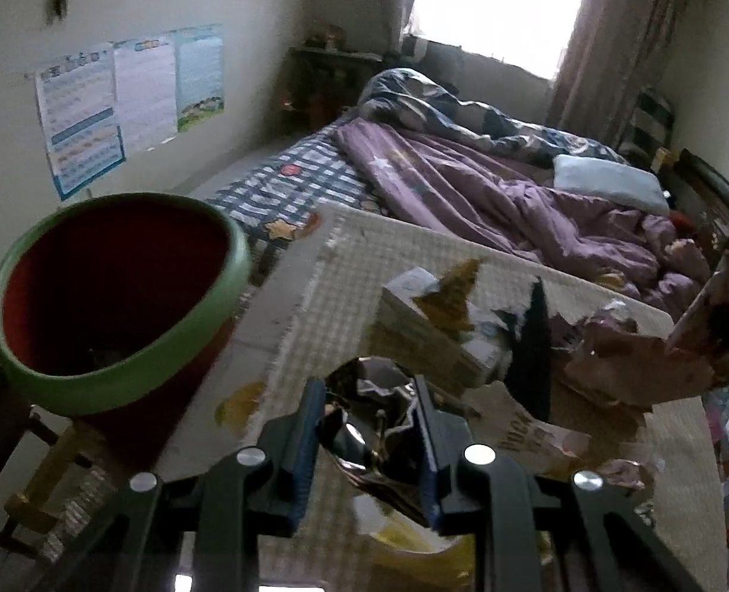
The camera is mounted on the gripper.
[INFO] the surface at [351, 52] vs the surface at [301, 343] nearer: the surface at [301, 343]
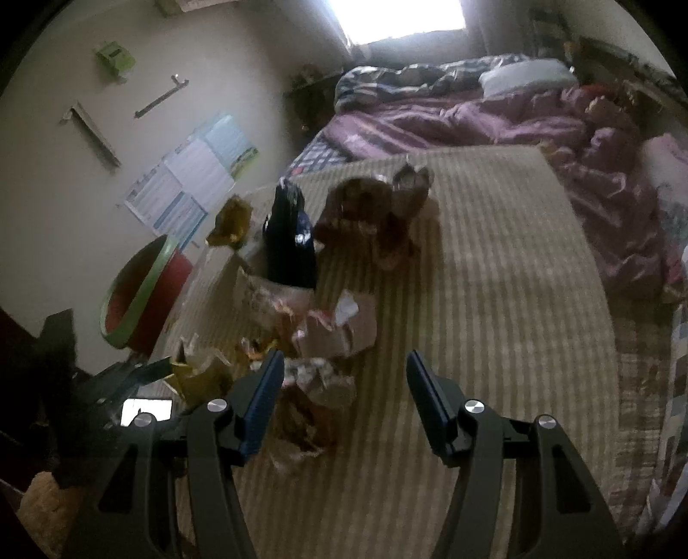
[INFO] the surface at [300, 115] vs the surface at [511, 231] nearer: the surface at [511, 231]
